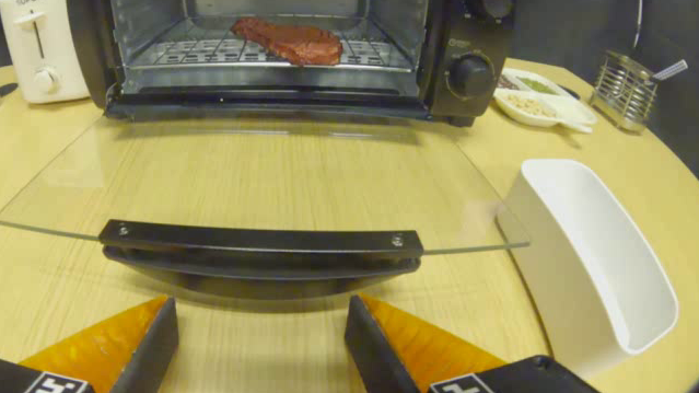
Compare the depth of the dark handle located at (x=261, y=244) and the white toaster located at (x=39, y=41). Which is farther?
The white toaster is further away.
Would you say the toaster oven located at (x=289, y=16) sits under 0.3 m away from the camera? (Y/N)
N
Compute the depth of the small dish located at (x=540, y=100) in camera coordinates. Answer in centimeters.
About 36.2 cm from the camera.
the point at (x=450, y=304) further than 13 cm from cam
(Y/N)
Y
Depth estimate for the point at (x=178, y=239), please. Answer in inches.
Somewhere near 4.7 in.
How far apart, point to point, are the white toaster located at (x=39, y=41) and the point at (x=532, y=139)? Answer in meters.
About 0.504 m apart.
